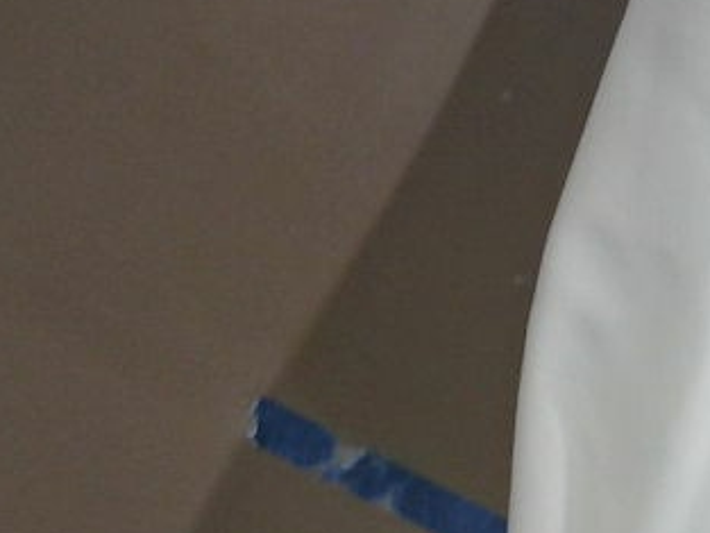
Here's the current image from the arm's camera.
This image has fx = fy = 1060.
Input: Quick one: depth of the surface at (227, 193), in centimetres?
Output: 22.2 centimetres
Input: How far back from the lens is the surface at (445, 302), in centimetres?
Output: 22.6 centimetres
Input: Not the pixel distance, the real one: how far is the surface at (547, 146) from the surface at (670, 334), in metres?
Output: 0.051 metres
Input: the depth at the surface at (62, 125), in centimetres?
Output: 21.9 centimetres
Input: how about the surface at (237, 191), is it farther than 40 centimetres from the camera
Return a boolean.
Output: false
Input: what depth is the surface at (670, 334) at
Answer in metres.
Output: 0.196 metres
